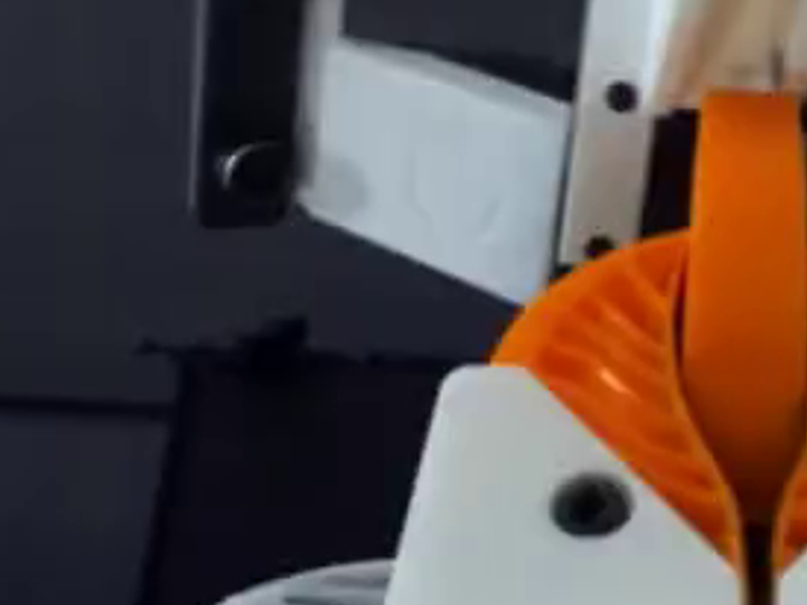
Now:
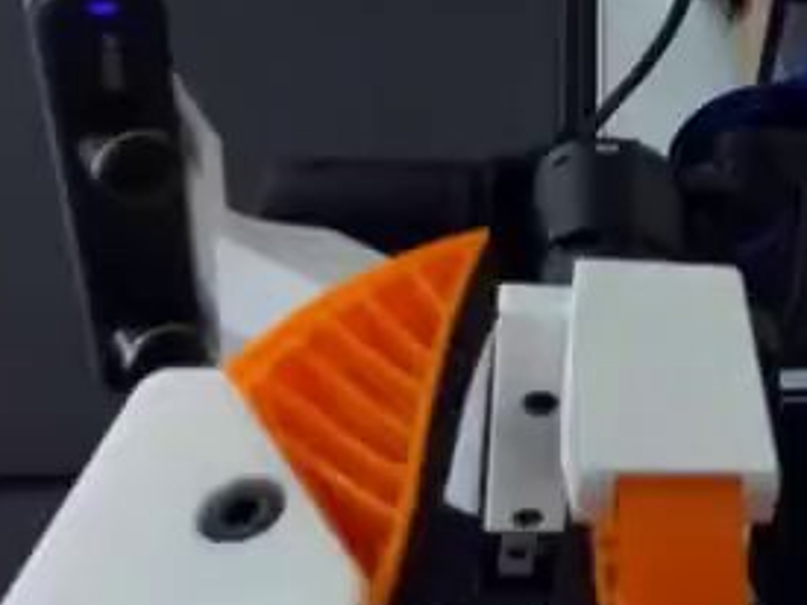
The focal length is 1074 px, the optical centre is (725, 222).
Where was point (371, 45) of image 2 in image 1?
[393, 9]
